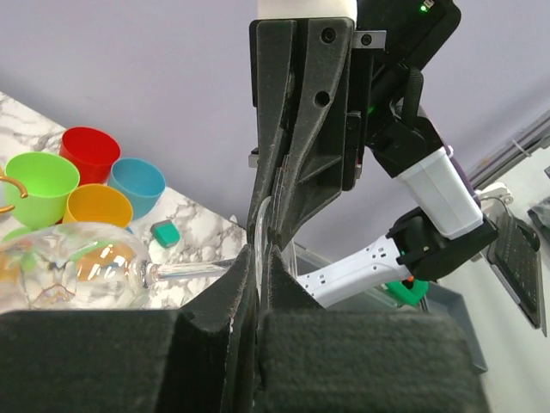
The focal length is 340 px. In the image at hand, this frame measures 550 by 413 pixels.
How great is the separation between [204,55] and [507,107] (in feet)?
1.97

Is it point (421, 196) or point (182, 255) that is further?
point (182, 255)

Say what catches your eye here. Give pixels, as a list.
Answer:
- wine glass [73, 271]

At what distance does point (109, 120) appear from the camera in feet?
2.49

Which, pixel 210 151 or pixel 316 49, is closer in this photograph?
pixel 316 49

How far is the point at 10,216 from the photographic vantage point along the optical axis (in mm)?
548

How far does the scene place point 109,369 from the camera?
0.098 feet

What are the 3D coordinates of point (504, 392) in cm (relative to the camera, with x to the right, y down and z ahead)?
(139.5, 111.7, 204.5)

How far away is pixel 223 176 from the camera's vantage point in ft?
2.69

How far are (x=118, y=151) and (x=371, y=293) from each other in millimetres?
752

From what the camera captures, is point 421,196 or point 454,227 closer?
point 421,196

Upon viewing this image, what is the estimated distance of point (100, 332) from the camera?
0.03 m

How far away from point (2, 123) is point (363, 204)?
782 mm

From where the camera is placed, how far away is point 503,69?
61.2 cm

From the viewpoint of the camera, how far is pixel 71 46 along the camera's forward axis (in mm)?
667

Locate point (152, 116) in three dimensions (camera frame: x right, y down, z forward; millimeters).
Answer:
(-277, -208, 741)

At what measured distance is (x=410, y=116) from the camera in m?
0.29

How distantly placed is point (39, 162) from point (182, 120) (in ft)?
1.08
